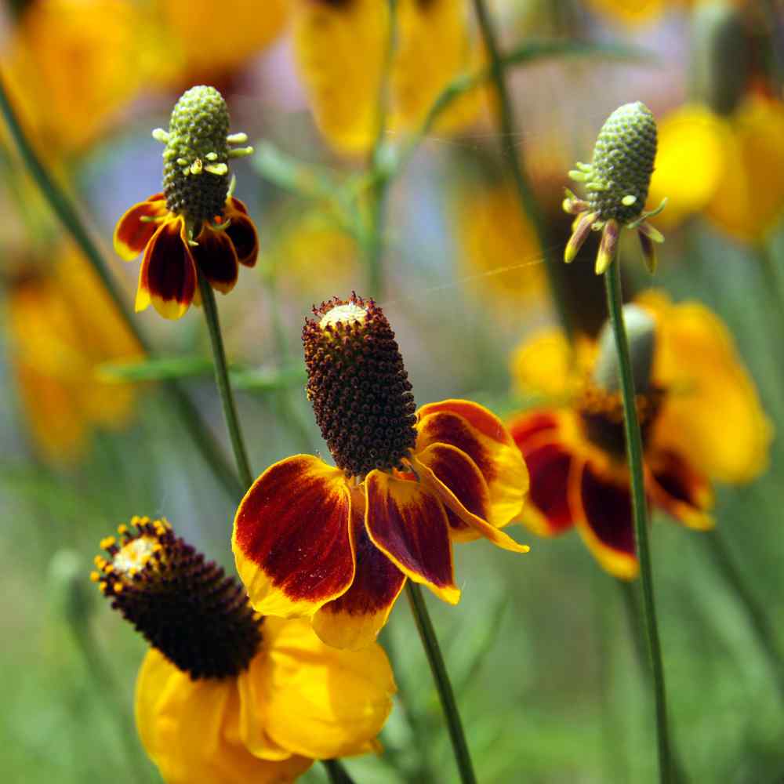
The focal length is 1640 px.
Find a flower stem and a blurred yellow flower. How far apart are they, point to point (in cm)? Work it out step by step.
Flower stem: pixel (225, 382), depth ≈ 19.8 cm
Blurred yellow flower: pixel (673, 430), depth ≈ 31.3 cm
Offset across the image ≈ 7.4 cm
Depth offset = 31.3 - 19.8 = 11.5 cm
Total distance = √(offset across the image² + depth offset²) = √(7.4² + 11.5²) = 13.7 cm
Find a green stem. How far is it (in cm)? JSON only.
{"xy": [640, 513], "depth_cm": 19.6}
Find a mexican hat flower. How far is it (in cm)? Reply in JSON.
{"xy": [371, 486], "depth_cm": 20.3}
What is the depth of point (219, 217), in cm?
20.3
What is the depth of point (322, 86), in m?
0.404
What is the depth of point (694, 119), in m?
0.380
